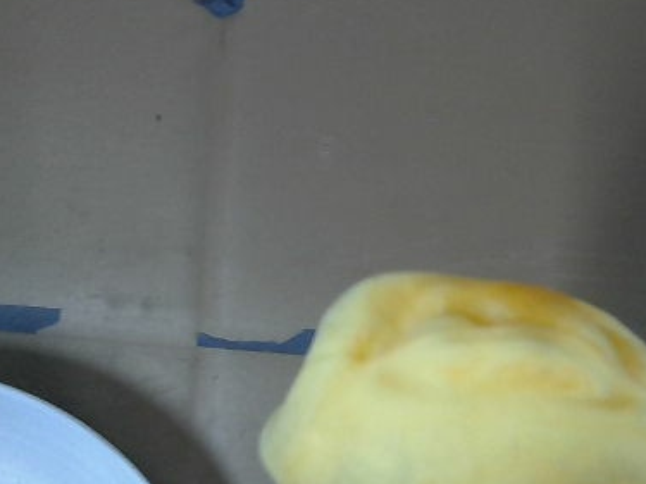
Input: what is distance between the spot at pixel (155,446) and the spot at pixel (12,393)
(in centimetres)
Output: Straight line: 5.4 cm.
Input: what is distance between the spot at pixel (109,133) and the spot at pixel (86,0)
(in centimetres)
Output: Straight line: 4.6 cm.
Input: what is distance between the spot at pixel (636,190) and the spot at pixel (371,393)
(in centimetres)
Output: Straight line: 19.4 cm.
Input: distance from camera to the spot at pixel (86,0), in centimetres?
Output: I'd say 29.9 cm.
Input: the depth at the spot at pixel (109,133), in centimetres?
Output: Depth: 30.1 cm.
